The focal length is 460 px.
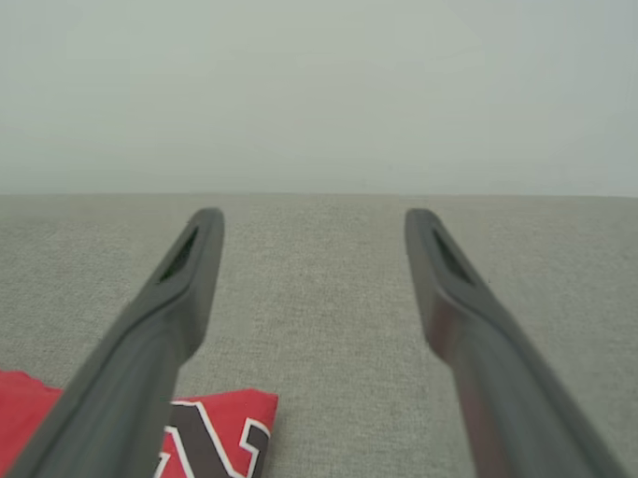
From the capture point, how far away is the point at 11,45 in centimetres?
63.5

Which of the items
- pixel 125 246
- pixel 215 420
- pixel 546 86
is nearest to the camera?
pixel 215 420

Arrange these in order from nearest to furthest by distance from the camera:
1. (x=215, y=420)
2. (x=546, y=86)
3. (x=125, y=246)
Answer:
(x=215, y=420)
(x=125, y=246)
(x=546, y=86)

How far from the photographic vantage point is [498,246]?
0.39 meters

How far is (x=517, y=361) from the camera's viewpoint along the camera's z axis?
0.07 metres

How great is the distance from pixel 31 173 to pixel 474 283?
83.3 cm

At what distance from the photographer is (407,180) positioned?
0.66m

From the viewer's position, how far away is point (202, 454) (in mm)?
210

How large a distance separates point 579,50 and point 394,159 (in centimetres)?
26.5

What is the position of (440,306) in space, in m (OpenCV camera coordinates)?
(0.022, 0.012, 0.086)

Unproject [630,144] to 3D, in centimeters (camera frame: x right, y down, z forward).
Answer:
(41.4, -12.6, 60.1)

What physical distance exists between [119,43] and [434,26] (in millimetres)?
431

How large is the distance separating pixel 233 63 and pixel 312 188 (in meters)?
0.21

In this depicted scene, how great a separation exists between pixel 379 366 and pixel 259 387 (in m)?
0.07

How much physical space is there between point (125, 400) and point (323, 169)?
2.019ft

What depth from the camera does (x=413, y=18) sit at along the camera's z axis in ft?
1.82

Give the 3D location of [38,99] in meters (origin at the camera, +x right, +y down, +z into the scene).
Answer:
(-0.431, -0.214, 0.671)

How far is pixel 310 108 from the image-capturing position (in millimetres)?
625

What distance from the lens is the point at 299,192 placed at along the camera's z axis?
689mm

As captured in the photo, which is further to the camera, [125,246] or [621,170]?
[621,170]

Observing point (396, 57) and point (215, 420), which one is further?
point (396, 57)

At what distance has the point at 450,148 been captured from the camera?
2.072ft
